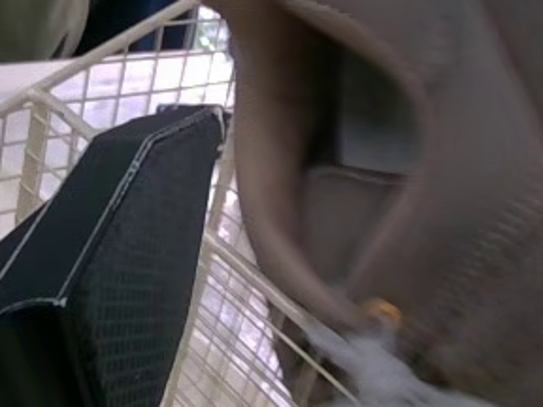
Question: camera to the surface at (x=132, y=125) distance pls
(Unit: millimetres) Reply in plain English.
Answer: Relative to the camera, the surface at (x=132, y=125) sits at a depth of 93 millimetres.

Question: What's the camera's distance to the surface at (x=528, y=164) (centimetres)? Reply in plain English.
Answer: Along the camera's viewing axis, the surface at (x=528, y=164) is 11.5 centimetres out.

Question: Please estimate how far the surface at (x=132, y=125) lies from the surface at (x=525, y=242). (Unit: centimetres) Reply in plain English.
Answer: A string stretched from the surface at (x=132, y=125) to the surface at (x=525, y=242) would measure 6.2 centimetres.

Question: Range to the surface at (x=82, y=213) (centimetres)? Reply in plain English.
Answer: The distance between the lens and the surface at (x=82, y=213) is 7.3 centimetres.

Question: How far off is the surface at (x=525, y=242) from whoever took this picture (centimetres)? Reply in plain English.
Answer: The surface at (x=525, y=242) lies at roughly 11.2 centimetres from the camera.

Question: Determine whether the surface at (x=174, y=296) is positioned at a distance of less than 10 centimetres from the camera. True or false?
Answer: true

